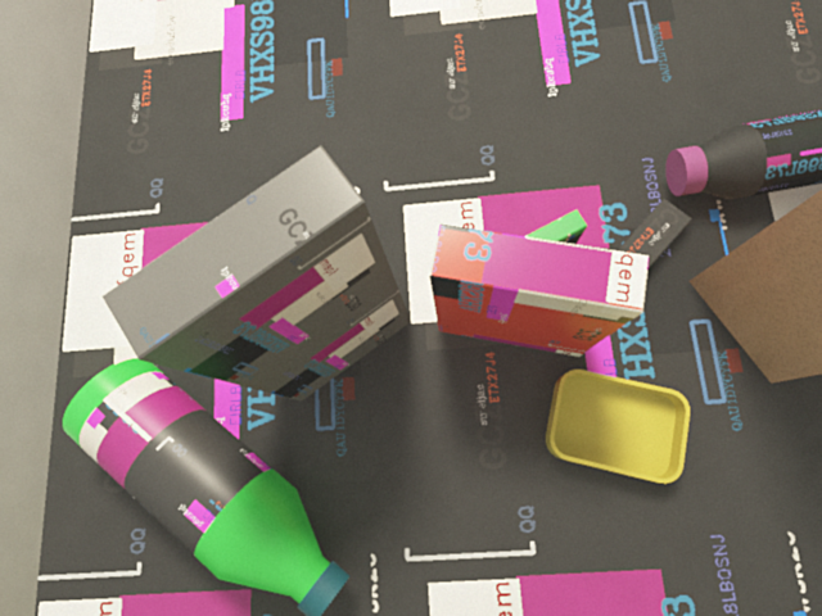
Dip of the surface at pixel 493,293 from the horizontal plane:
89°
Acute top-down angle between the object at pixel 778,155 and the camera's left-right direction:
9°
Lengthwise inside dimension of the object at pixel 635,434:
7.3cm
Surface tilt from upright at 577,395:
90°
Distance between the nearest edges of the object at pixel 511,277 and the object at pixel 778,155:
10.0cm
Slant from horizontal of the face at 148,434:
16°
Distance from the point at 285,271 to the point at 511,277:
10.2cm
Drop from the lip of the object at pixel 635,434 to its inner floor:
1.5cm
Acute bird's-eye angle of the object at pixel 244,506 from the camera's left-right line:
38°
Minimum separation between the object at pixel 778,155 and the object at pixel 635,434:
12.7cm
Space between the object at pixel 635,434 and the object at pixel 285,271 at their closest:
10.4cm
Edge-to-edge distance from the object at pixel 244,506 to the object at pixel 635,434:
14.0cm
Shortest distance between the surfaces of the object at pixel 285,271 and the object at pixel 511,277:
2.0cm
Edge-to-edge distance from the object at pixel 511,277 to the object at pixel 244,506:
13.3cm
